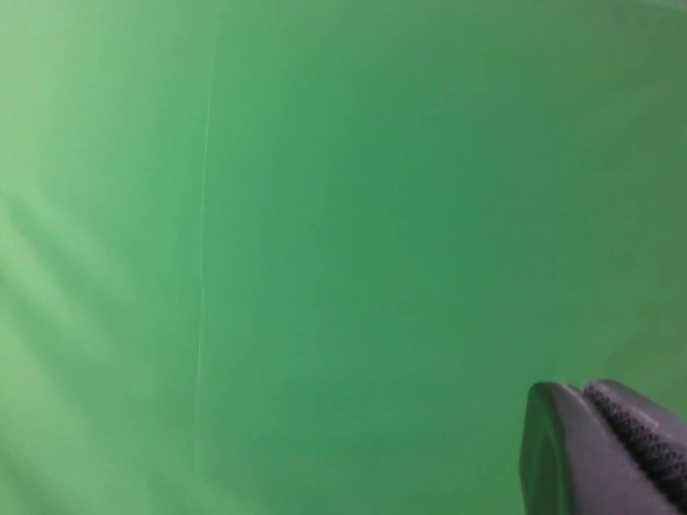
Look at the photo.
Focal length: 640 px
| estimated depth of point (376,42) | 427 millimeters |
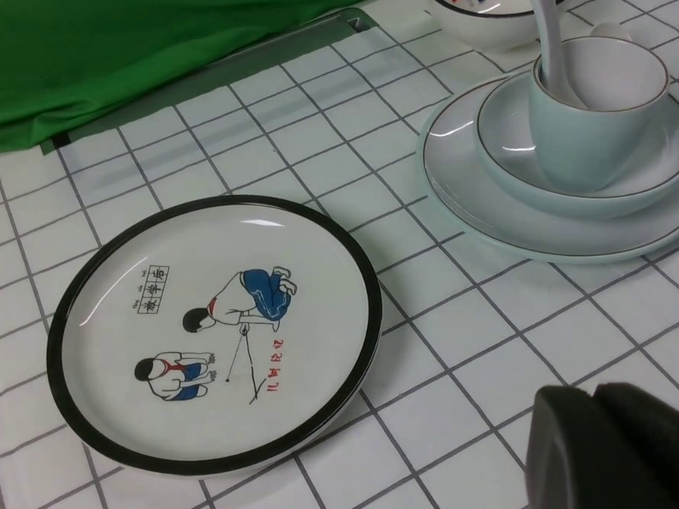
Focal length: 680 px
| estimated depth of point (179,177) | 485 millimeters |
